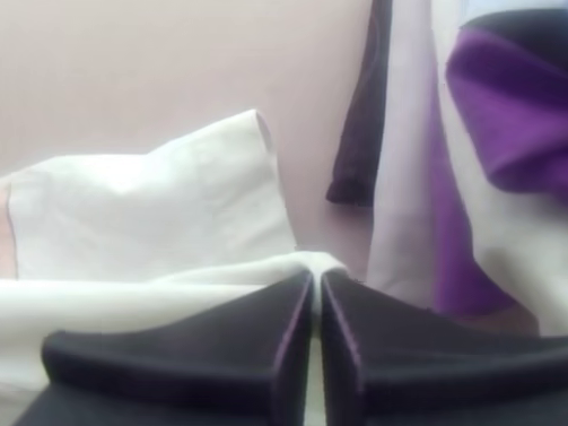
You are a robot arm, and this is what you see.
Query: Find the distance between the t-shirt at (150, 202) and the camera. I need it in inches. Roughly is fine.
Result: Around 6 inches
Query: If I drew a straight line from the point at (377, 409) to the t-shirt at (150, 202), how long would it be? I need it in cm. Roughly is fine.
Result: Around 14 centimetres
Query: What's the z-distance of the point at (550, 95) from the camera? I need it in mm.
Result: Around 64 millimetres
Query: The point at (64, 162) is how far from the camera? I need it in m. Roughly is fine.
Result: Around 0.18 metres
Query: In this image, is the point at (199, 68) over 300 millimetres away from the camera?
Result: No
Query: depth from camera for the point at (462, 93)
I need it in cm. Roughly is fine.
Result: Around 7 centimetres
